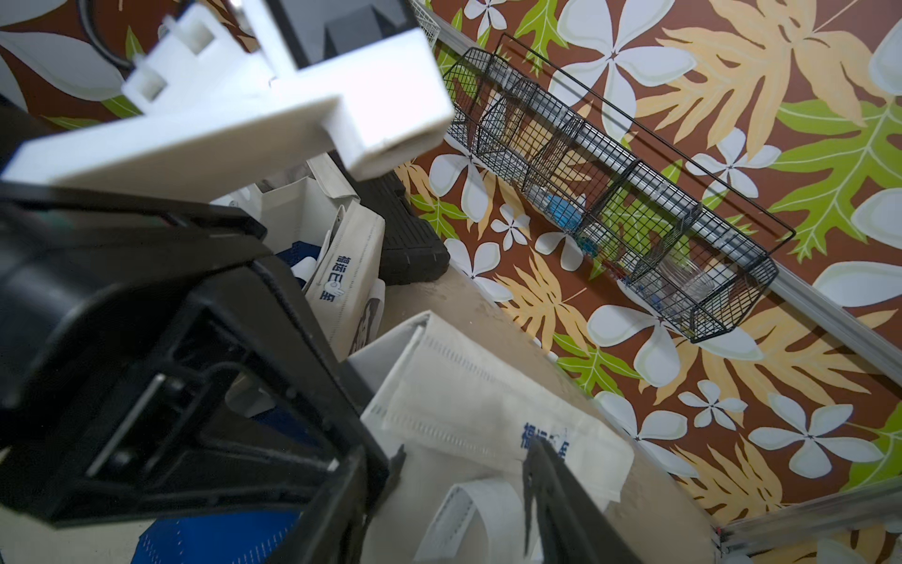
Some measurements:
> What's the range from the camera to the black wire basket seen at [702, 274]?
Roughly 20.5in.
